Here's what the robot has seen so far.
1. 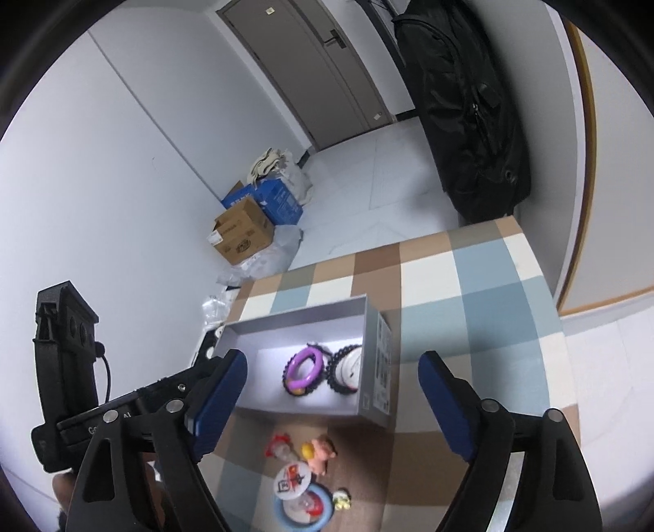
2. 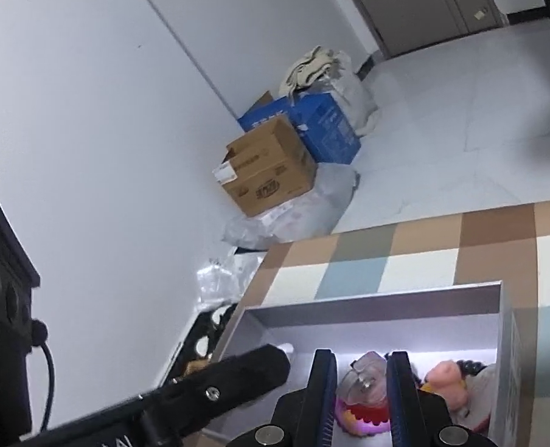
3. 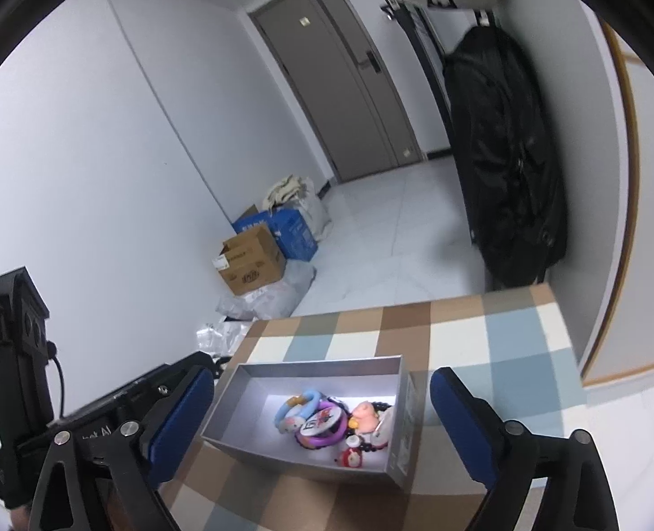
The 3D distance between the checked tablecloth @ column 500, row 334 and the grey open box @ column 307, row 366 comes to one hundred ninety-four millimetres.
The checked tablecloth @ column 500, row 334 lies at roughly two hundred thirty-two millimetres from the camera.
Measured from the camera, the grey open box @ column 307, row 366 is two hundred forty millimetres away.
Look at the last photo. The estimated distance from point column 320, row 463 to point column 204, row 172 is one thousand three hundred ninety millimetres.
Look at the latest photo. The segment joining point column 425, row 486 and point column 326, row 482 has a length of eighty-four millimetres.
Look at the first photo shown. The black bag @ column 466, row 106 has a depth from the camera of two hundred forty-nine millimetres.
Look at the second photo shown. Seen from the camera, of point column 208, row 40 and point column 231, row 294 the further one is point column 208, row 40.
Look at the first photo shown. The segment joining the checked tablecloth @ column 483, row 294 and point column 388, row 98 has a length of two thousand two hundred eighty-five millimetres.
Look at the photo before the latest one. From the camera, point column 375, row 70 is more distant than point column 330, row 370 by two thousand one hundred nineteen millimetres.
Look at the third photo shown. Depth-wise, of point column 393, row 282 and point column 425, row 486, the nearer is point column 425, row 486.
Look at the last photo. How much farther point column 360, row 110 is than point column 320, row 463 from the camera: one thousand eight hundred seventy-seven millimetres.
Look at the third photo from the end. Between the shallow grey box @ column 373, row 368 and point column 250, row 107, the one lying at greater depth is point column 250, row 107.
